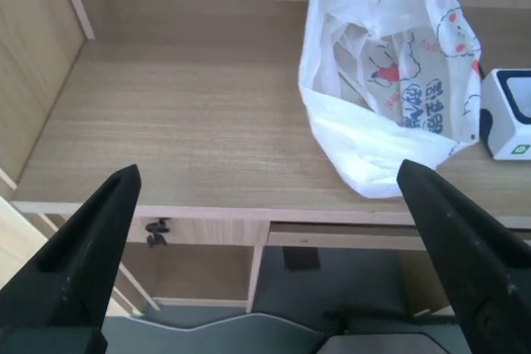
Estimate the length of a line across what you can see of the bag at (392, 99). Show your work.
True size ≈ 21.8 cm
Edges: (302, 99), (480, 99)
Apparent size = 480 - 302 = 178 px
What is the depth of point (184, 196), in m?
0.40
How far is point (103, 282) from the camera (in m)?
0.10
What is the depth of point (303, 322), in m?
0.99
